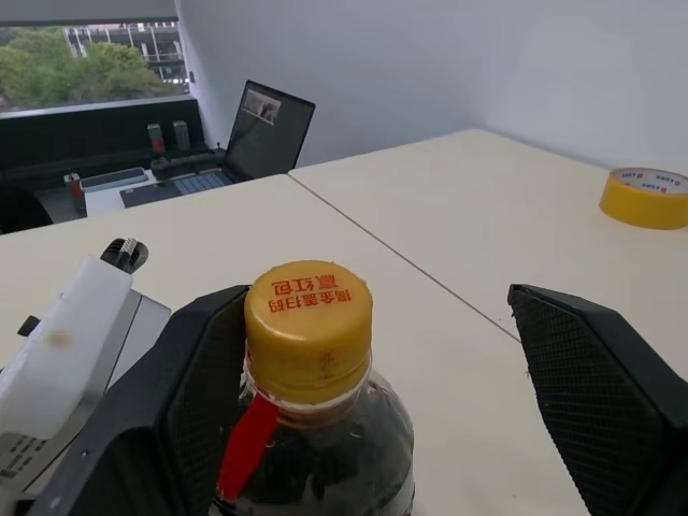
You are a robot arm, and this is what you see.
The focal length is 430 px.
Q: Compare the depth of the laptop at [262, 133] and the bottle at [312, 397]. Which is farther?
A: the laptop
